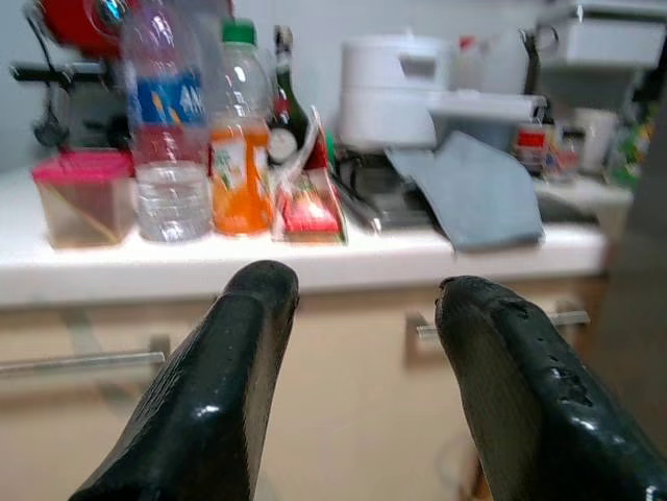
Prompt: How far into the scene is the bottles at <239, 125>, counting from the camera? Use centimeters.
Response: Its depth is about 36.7 cm.

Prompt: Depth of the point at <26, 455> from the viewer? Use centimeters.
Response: The point at <26, 455> sits about 40.8 cm away.

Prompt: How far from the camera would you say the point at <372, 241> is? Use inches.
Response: The depth is 16.0 in.

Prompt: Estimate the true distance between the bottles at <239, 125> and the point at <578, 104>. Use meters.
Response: ~0.901 m

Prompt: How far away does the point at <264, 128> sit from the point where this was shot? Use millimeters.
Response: The point at <264, 128> sits about 379 mm away.

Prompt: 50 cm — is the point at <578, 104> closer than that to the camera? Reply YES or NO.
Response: NO

